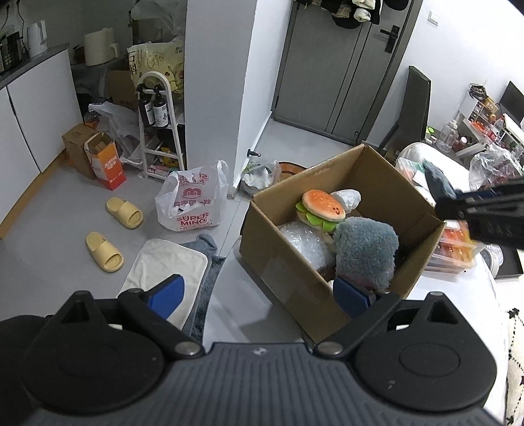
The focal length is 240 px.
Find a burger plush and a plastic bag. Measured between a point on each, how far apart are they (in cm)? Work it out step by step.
Burger plush: pixel (319, 210), depth ≈ 24.9 cm
Plastic bag: pixel (190, 200), depth ≈ 96.7 cm
Gap in the image plane ≈ 35.1 cm
Depth gap = 96.7 - 24.9 = 71.8 cm
Total distance = √(gap in the image plane² + depth gap²) = √(35.1² + 71.8²) = 79.9 cm
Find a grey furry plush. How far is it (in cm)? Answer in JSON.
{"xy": [366, 244], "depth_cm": 21.9}
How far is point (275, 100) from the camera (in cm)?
173.9
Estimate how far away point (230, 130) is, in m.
0.962
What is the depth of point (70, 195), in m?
1.112
